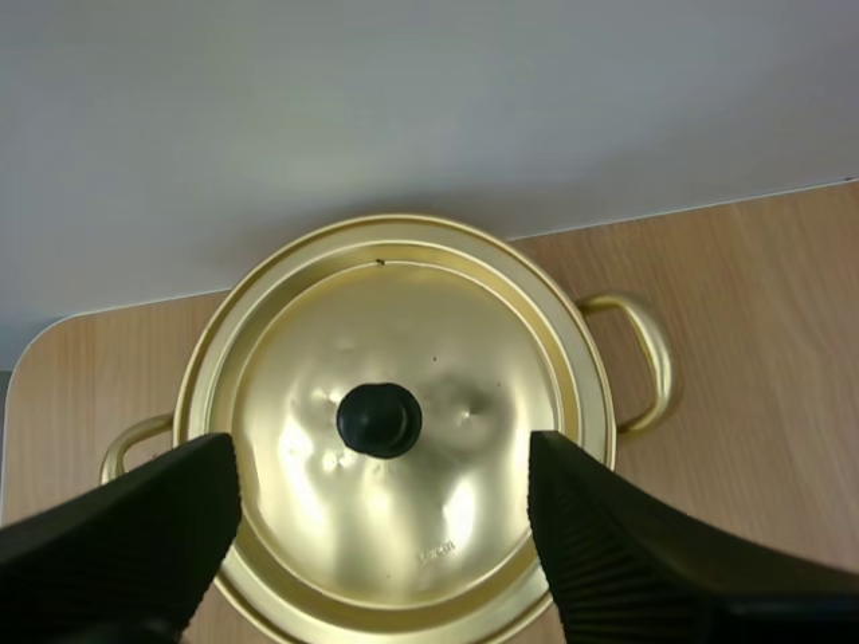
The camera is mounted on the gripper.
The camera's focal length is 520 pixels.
width across the lid knob = 30 millimeters.
the lid knob camera distance = 177 millimeters.
